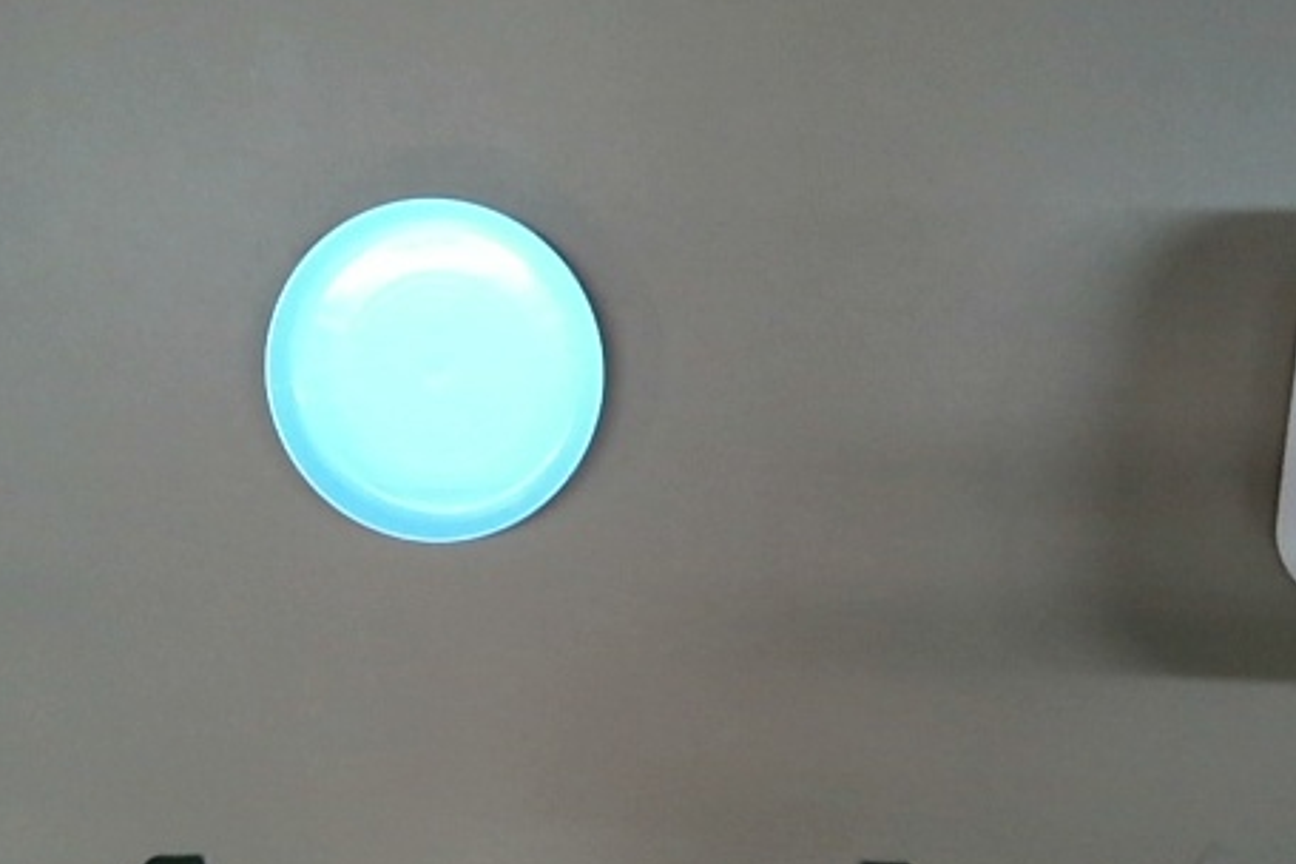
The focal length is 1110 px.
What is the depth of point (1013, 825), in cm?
64.2
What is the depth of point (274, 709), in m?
0.652
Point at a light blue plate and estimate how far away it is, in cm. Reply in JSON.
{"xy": [436, 351], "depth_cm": 60.5}
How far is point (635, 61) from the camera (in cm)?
58.1
